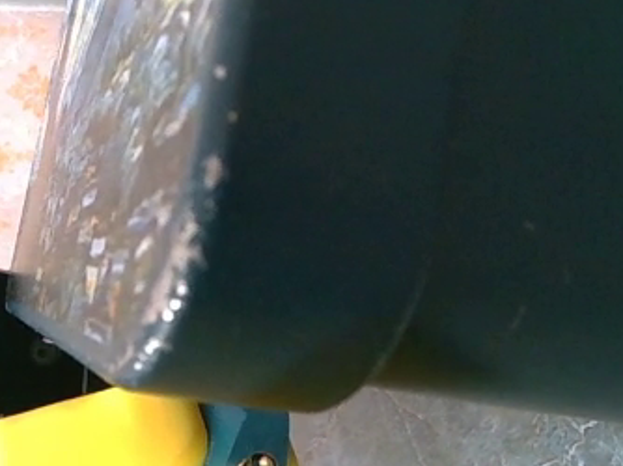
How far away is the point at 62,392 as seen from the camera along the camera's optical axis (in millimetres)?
191

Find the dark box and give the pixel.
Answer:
[517,73]

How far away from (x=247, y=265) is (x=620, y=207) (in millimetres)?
30

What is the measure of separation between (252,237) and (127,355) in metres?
0.014

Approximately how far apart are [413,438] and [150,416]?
12.4 cm

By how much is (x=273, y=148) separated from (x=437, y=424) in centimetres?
18.0

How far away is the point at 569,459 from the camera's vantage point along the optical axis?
0.163 metres

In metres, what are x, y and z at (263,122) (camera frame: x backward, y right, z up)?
(-0.043, -0.003, 0.006)

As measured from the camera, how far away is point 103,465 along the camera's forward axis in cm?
11.2

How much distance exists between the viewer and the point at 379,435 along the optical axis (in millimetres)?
239

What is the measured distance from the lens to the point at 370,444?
246mm

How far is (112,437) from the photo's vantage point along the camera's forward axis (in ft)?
0.375

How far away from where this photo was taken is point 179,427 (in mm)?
113

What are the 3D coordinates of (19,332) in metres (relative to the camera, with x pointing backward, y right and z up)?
(-0.189, -0.077, -0.026)

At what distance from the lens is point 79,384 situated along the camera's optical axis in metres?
0.194
